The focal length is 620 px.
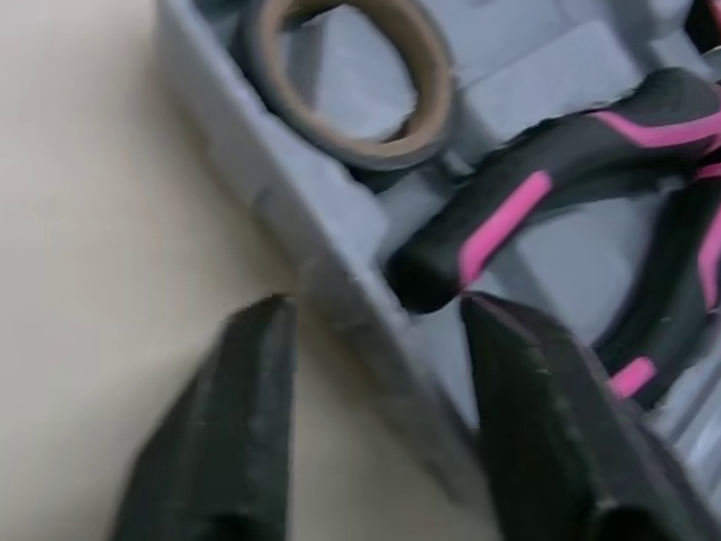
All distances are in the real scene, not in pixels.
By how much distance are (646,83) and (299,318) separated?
0.321 feet

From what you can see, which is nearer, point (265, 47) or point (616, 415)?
point (616, 415)

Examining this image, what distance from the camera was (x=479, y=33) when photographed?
0.435 feet

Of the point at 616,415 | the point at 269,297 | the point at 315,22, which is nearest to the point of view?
the point at 616,415

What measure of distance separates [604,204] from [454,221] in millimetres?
50

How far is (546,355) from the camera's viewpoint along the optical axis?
7.2 centimetres

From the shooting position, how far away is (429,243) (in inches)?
4.01

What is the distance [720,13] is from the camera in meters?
0.160

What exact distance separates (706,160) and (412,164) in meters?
0.081

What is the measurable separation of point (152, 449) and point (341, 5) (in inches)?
3.27

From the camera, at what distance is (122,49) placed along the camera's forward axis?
9.9cm

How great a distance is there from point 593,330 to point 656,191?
0.042 m

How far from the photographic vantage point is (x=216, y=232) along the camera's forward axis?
3.81 inches

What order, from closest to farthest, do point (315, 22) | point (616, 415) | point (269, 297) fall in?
point (616, 415), point (269, 297), point (315, 22)

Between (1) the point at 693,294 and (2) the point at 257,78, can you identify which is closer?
(2) the point at 257,78

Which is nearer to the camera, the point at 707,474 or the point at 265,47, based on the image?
the point at 265,47

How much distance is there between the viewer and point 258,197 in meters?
0.099

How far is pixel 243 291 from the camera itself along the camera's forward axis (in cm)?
9.6

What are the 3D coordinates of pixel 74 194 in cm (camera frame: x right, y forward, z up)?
(-4.4, 9.3, 1.2)

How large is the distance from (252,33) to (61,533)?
7.8 centimetres

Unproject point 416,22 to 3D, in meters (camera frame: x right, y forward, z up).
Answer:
(0.010, 0.112, 0.045)

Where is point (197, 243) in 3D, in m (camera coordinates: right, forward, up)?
(-0.025, 0.096, 0.004)

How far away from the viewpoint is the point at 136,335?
0.090 m
